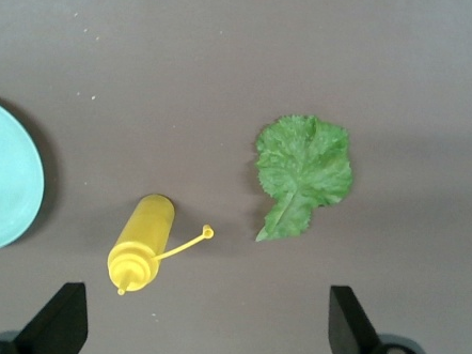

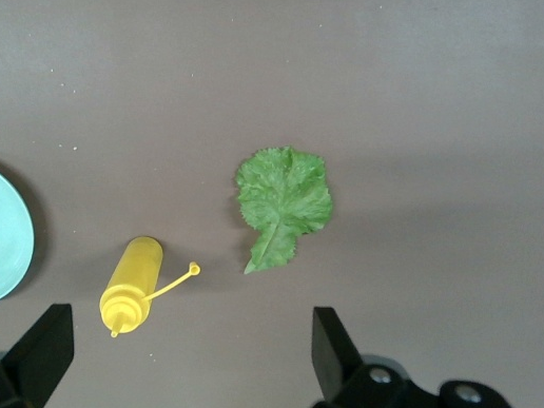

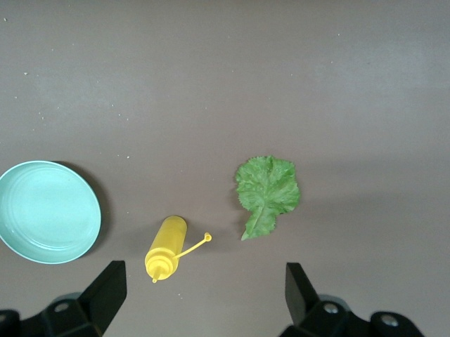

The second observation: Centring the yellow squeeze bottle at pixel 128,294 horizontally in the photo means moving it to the right.
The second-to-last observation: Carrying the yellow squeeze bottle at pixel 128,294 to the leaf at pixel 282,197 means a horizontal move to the right in the frame.
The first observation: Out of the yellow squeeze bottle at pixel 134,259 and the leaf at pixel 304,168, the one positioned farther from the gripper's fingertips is the leaf.
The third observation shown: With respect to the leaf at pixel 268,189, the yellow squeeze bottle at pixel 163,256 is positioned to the left in the frame.
